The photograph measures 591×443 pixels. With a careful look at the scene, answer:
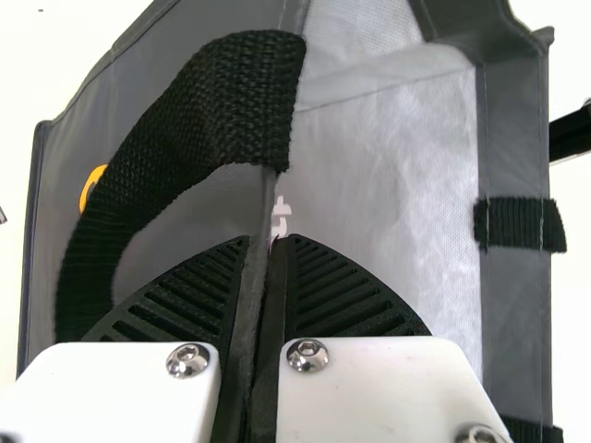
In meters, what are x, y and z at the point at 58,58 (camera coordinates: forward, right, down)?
(0.474, -0.314, -0.215)

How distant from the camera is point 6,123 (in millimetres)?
419

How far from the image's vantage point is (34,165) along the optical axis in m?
0.417

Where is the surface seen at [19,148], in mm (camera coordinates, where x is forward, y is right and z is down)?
(420, -324, -85)

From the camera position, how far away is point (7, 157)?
1.351 ft

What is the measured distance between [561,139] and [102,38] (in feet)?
1.904

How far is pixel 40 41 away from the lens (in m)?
0.467

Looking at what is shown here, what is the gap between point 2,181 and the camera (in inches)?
15.86

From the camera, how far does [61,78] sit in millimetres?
469

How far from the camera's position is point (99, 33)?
513 mm

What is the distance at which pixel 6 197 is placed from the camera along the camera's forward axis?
40.1 centimetres

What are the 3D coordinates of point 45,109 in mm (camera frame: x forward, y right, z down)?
(447, -312, -139)

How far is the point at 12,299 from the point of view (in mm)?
385
